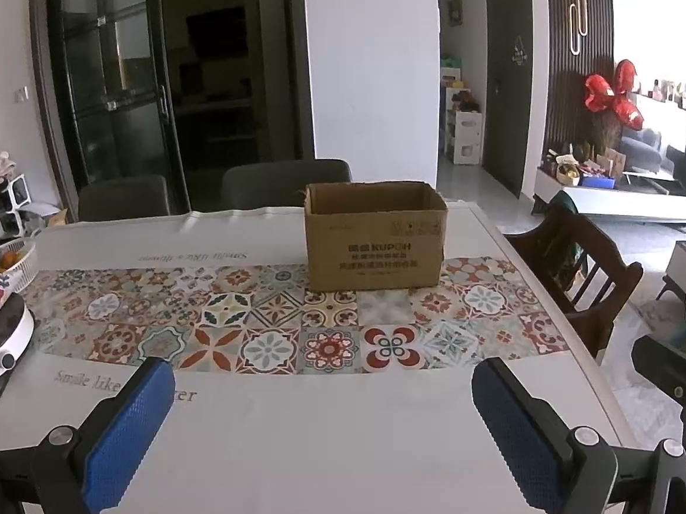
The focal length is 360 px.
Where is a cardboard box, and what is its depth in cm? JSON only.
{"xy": [371, 236], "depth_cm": 57.3}
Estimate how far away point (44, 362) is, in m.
0.483
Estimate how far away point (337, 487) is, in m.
0.330
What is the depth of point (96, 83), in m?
1.538
